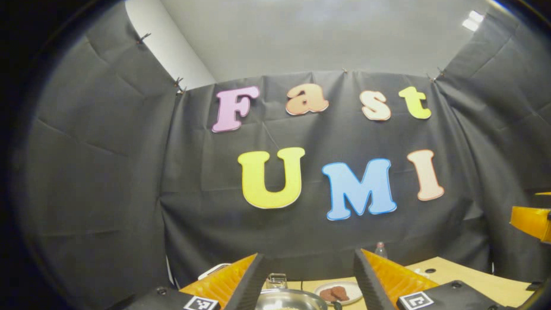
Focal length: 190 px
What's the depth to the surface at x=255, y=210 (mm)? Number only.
926

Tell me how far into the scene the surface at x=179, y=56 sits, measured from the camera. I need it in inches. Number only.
67

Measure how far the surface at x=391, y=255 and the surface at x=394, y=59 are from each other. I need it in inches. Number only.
103

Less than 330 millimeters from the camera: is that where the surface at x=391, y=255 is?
no

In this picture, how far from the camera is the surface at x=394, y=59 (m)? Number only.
1.90

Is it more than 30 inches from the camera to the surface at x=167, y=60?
yes

